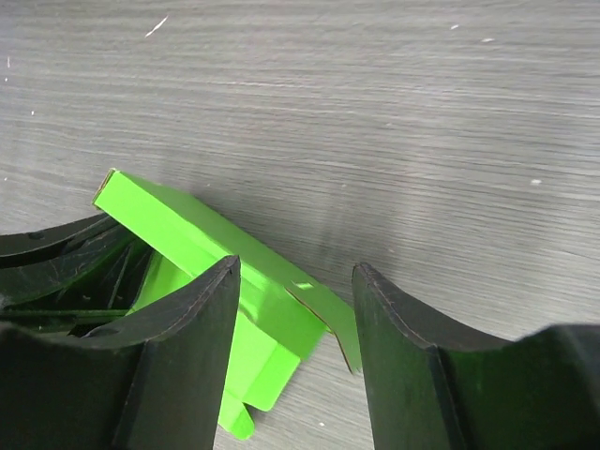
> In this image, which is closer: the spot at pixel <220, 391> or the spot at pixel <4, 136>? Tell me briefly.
The closer one is the spot at pixel <220, 391>.
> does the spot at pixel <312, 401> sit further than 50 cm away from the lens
no
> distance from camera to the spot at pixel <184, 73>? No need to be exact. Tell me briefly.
The depth is 29 cm.
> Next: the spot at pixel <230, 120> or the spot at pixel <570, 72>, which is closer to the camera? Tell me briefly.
The spot at pixel <570, 72> is closer to the camera.
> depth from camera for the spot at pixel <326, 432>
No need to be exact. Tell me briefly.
I'd estimate 25 cm.
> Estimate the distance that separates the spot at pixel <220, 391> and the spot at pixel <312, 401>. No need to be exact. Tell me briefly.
It comes to 15 cm.
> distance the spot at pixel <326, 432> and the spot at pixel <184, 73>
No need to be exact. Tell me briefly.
29 cm
